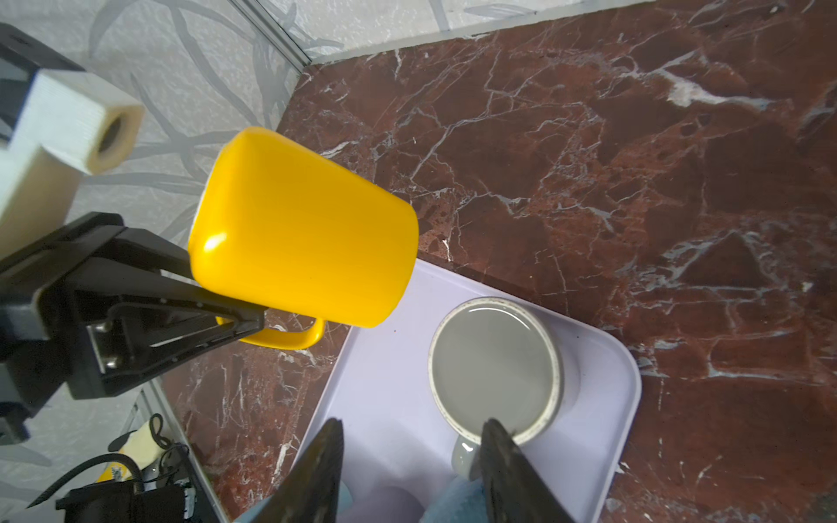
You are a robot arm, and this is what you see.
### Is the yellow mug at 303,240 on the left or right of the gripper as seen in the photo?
Left.

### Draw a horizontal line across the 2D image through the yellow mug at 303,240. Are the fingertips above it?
No.

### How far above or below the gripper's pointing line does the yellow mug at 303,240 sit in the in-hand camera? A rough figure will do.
37mm up.

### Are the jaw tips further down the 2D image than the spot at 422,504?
No.

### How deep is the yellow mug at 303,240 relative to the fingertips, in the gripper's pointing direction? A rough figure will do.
60mm.

